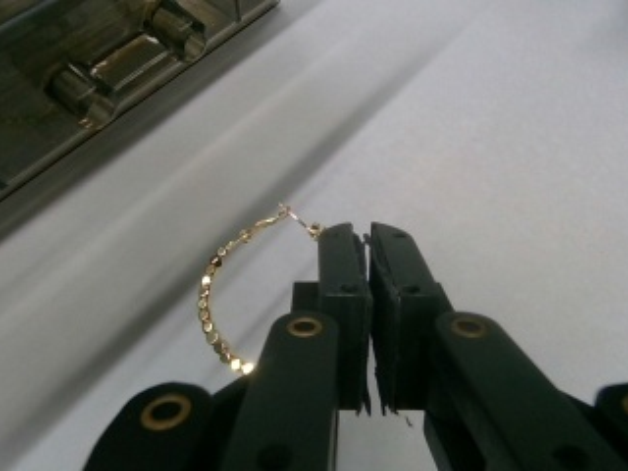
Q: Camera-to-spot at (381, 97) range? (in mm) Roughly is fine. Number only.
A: 198
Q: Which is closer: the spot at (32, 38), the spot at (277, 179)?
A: spot at (32, 38)
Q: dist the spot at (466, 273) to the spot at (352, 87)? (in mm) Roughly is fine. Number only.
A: 101
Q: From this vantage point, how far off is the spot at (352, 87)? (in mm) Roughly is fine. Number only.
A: 200
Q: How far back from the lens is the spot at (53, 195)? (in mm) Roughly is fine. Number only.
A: 172
